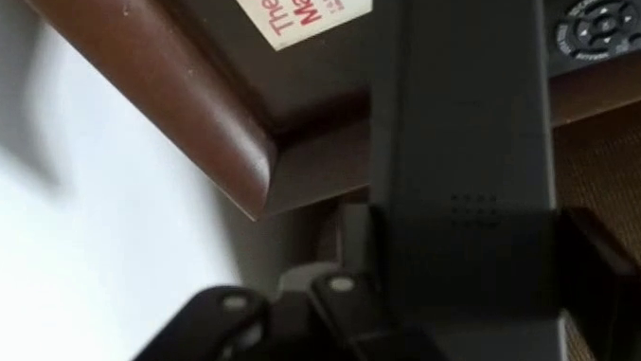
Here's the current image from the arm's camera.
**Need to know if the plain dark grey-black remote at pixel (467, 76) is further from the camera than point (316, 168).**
no

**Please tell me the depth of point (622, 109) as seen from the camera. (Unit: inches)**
I'd say 18.4 in.

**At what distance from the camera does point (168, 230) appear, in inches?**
The depth is 19.5 in.

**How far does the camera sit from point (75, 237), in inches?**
Around 16.8 in.

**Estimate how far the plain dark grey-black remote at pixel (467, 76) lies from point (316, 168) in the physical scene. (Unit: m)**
Around 0.200 m, point to point.

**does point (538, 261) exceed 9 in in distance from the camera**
no

